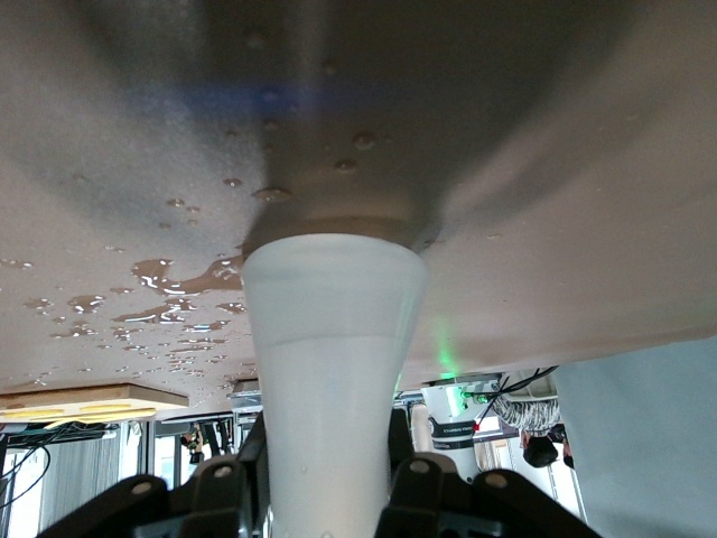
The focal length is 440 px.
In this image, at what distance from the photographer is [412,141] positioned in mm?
101

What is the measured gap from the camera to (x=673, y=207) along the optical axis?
0.517ft

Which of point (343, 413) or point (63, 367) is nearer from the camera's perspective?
point (343, 413)

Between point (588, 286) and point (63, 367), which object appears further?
point (63, 367)

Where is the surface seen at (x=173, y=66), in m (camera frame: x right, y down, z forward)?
(-0.032, -0.035, 0.073)

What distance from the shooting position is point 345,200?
0.411 ft

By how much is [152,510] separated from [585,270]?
0.220 metres

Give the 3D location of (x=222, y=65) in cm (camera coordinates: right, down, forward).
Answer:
(-2.4, -3.5, 7.4)

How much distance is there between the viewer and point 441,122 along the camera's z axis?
95 mm

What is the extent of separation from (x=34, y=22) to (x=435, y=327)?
0.324m

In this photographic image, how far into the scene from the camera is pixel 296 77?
0.079 m

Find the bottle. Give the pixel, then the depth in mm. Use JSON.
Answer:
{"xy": [334, 336], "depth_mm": 133}

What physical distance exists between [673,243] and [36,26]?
23.9 centimetres

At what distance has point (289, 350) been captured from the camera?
0.134 m

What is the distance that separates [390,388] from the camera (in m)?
0.143

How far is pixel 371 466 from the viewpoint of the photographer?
0.131 meters

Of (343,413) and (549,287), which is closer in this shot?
(343,413)

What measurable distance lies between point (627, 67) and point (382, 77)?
0.048 meters
